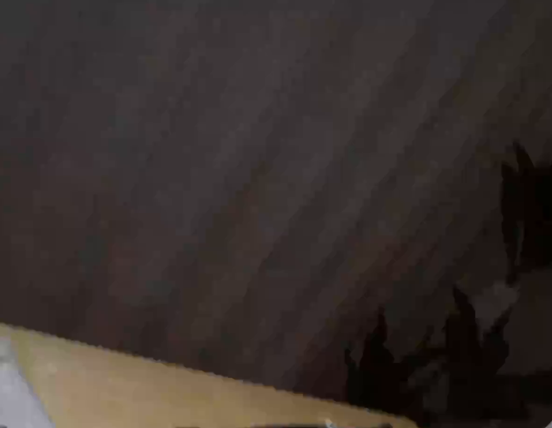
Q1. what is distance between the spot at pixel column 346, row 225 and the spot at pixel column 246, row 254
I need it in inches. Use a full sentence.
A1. The spot at pixel column 246, row 254 lies at a distance from the spot at pixel column 346, row 225 of about 11.4 in.

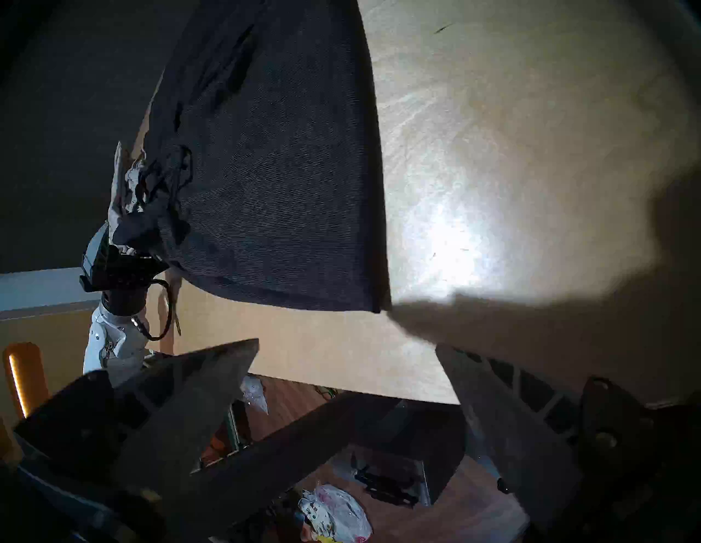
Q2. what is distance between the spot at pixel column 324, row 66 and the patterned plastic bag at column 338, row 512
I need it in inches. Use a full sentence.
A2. The patterned plastic bag at column 338, row 512 lies at a distance from the spot at pixel column 324, row 66 of about 72.6 in.

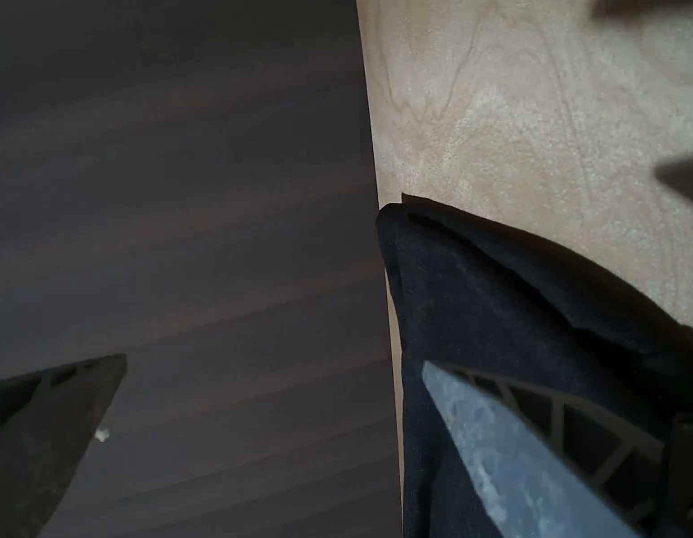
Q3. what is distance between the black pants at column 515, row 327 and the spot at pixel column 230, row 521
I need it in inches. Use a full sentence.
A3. The spot at pixel column 230, row 521 lies at a distance from the black pants at column 515, row 327 of about 54.5 in.

